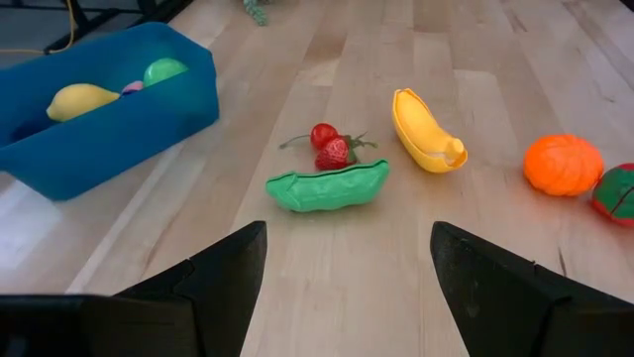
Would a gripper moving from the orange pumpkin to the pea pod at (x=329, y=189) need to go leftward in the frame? yes
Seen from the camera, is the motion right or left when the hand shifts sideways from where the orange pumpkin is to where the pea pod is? left
